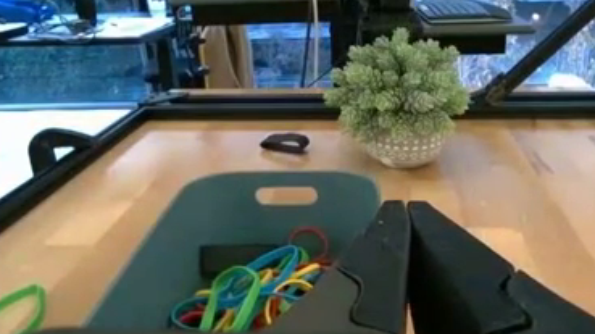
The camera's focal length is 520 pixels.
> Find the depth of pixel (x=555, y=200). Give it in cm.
49.6 centimetres
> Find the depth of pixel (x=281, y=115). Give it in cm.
78.0 centimetres
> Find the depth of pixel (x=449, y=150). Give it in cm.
63.1 centimetres
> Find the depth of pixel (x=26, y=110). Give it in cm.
360.1 centimetres
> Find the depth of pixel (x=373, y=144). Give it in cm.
56.2 centimetres
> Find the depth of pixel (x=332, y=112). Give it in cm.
76.5 centimetres
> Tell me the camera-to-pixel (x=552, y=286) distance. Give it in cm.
37.8 centimetres
